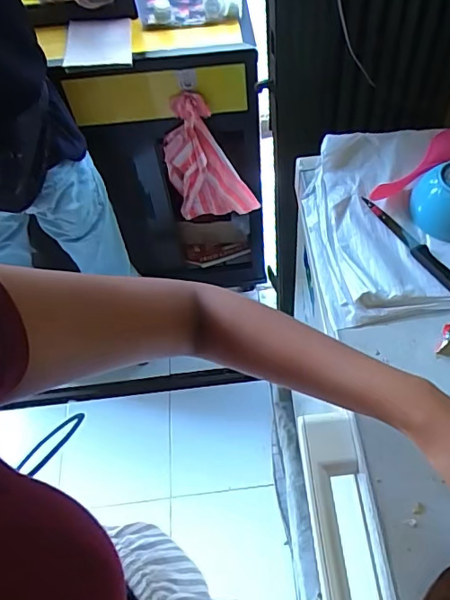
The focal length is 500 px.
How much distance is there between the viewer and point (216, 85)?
1.05 metres

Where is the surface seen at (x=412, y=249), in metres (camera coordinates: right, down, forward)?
(0.206, -0.056, 0.535)

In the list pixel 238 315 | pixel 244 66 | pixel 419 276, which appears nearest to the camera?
pixel 238 315

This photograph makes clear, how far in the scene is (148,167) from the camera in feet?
4.33

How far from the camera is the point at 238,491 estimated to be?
1.39 meters

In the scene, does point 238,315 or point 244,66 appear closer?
point 238,315

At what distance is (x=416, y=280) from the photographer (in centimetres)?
51.4

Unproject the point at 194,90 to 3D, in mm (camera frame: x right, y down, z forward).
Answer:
(-63, -443, 1049)

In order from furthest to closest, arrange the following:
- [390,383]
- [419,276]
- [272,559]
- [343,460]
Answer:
1. [272,559]
2. [419,276]
3. [343,460]
4. [390,383]

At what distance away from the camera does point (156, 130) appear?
114.4cm

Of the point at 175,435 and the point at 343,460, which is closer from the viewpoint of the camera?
the point at 343,460

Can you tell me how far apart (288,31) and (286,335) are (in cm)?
47.6

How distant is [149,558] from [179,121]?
34.54 inches

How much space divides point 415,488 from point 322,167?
382mm

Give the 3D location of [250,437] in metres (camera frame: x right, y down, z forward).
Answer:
(0.076, 0.393, 1.465)

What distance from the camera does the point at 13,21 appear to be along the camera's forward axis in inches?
30.04

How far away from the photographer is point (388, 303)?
504 millimetres

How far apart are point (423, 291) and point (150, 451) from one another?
1138 millimetres

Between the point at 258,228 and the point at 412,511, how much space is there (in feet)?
3.81

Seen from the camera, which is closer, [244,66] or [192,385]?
[244,66]

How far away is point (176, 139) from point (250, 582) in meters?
1.09

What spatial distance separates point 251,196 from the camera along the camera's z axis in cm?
124.5

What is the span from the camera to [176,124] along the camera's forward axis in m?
1.11
